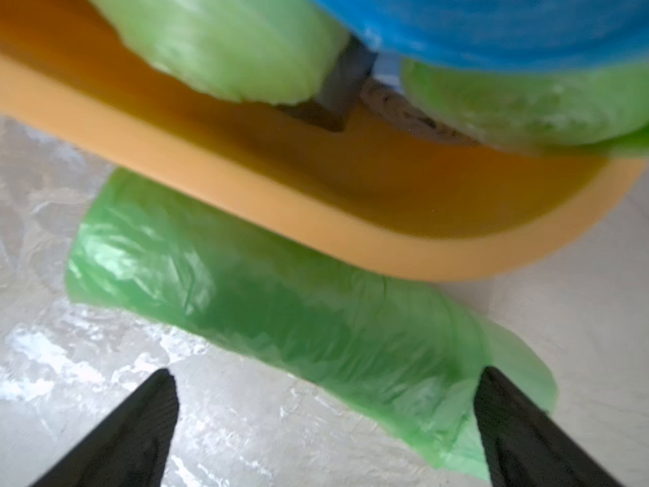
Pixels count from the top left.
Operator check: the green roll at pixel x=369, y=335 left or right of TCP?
In the photo, the green roll at pixel x=369, y=335 is found to the right of the gripper.

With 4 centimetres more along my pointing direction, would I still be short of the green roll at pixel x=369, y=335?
No

